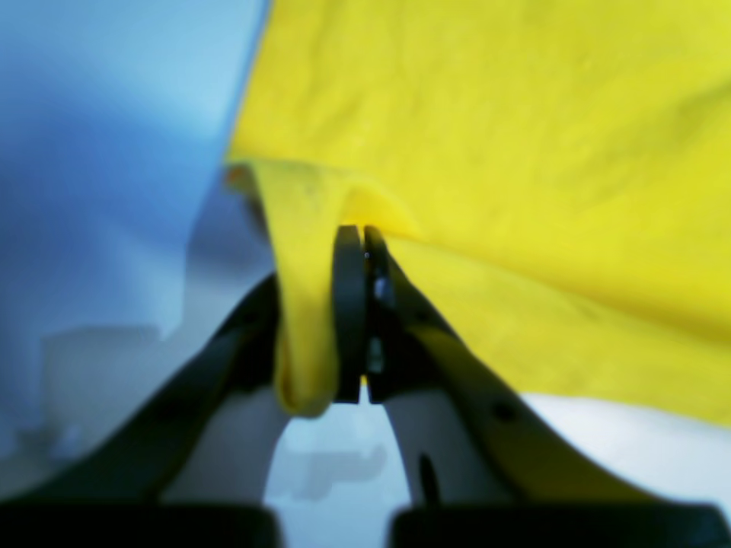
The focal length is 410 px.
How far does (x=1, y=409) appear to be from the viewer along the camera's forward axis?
0.558ft

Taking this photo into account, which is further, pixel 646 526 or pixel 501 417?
pixel 501 417

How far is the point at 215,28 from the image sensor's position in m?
0.180

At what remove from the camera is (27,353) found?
0.171m

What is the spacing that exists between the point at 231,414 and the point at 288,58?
0.168 meters

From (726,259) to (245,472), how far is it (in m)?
0.236

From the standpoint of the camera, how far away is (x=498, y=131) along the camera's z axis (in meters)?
0.194

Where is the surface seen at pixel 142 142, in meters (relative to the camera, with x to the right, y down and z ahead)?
(-0.099, -0.058, 0.177)

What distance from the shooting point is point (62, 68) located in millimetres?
173

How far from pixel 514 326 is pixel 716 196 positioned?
119 mm

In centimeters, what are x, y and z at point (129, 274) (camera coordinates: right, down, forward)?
(-10.4, 0.0, 17.6)

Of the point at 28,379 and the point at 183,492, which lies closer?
the point at 183,492

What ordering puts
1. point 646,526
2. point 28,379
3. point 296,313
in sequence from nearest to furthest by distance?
point 646,526, point 296,313, point 28,379

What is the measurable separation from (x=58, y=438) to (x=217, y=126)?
15.5cm

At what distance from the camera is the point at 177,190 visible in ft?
0.584

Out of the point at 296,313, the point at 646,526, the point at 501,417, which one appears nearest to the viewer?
the point at 646,526

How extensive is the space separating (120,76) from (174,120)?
3.1 centimetres

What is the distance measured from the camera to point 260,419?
3.24 inches

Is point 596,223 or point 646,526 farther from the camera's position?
point 596,223

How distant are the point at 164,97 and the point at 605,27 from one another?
0.205 m

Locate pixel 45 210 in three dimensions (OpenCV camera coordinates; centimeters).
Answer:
(-14.1, -2.8, 17.2)

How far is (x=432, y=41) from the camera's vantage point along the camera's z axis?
192mm

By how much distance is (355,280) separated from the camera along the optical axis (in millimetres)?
97
